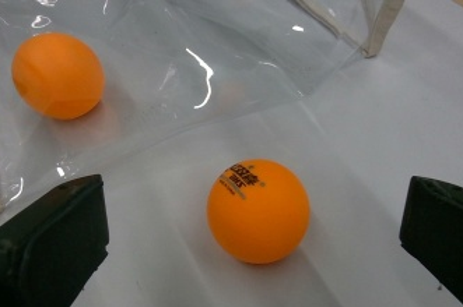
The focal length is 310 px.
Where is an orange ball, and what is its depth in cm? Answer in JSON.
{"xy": [258, 211], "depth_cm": 10.2}
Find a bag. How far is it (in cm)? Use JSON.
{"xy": [162, 63], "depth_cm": 18.6}
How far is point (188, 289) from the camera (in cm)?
12.1
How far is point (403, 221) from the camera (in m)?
0.09
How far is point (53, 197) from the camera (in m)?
0.07
